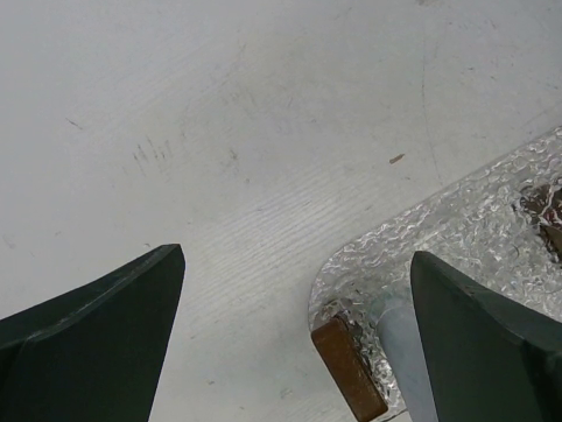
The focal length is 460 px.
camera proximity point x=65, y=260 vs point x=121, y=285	point x=121, y=285
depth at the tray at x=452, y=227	0.333m
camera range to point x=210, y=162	0.361m
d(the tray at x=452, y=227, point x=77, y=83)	0.318m
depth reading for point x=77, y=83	0.380m
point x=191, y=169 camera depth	0.363m
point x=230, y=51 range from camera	0.366m
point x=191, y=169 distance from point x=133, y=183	0.048m
